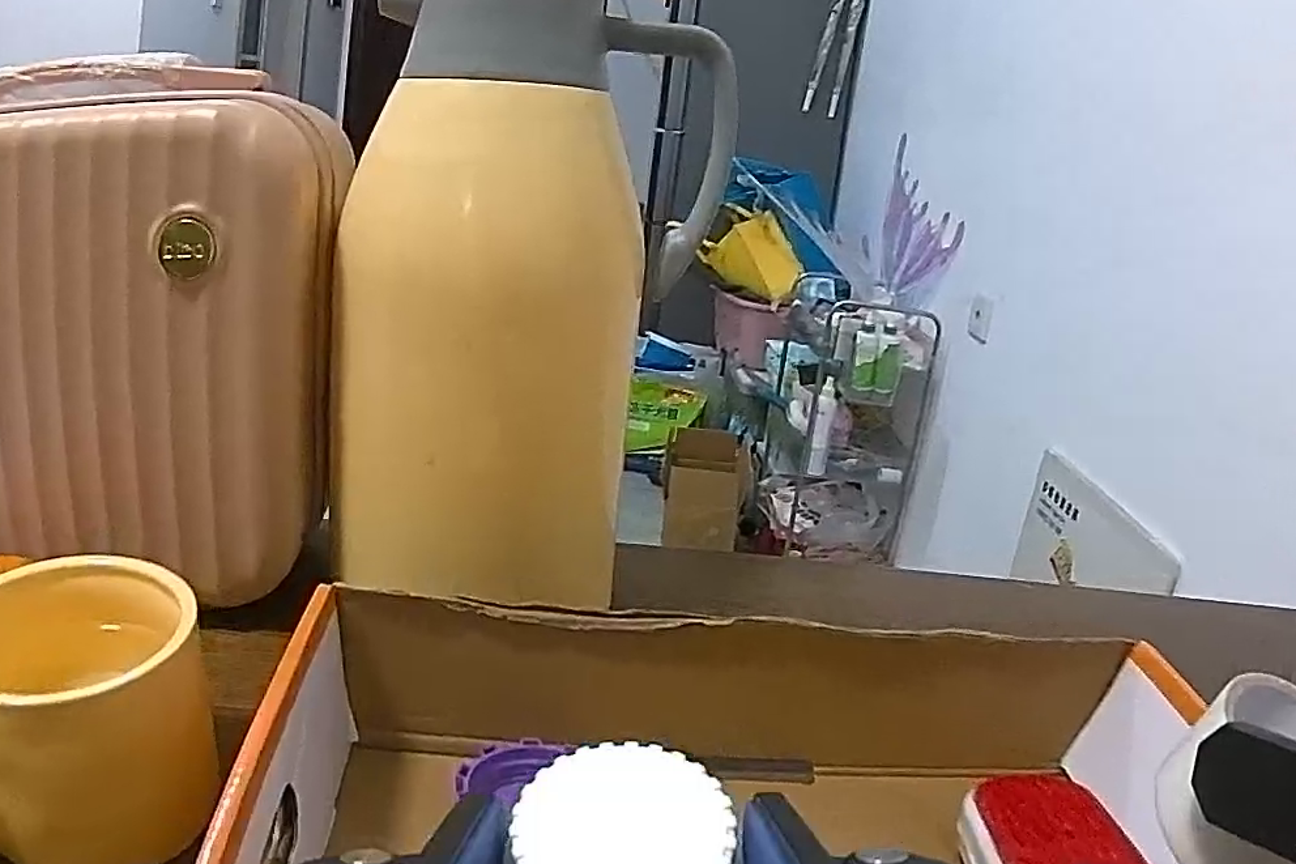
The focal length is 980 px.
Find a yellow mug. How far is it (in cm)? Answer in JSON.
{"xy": [68, 698], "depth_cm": 24.6}
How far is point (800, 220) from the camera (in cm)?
221.0
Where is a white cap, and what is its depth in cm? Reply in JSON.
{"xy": [619, 839], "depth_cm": 13.7}
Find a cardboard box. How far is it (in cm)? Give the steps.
Position in the image: (707, 475)
Edges: (662, 488), (748, 490)
Apparent size = sqrt((748 - 662)^2 + (490 - 488)^2) = 86 px
Physical size: about 18.7 cm
Depth = focal length * physical size / apparent size = 980 * 18.7 / 86 = 213.1 cm
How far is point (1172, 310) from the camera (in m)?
1.12
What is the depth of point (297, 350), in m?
0.38
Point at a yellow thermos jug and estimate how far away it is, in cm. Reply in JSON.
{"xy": [489, 268], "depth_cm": 36.6}
